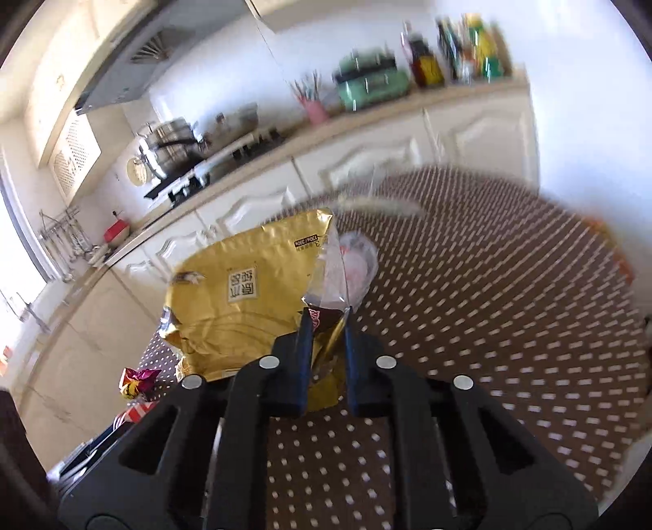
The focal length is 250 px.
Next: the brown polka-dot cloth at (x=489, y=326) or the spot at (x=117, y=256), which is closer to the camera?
The brown polka-dot cloth at (x=489, y=326)
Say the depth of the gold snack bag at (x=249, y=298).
13.4 centimeters
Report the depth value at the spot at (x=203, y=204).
79.5 centimeters
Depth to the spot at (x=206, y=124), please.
113.8 centimeters
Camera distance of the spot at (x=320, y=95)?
102.7 centimeters
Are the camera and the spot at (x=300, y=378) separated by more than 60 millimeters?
Yes
